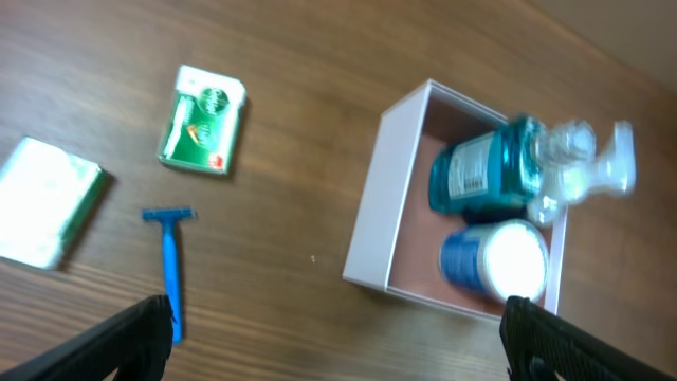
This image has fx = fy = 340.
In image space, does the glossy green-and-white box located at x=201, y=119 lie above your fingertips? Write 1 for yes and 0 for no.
1

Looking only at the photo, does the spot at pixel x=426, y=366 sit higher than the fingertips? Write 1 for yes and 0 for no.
0

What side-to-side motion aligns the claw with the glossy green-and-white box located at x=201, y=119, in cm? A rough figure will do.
left by 12

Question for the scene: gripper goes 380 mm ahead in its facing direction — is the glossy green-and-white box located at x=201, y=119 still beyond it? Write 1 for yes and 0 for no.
0

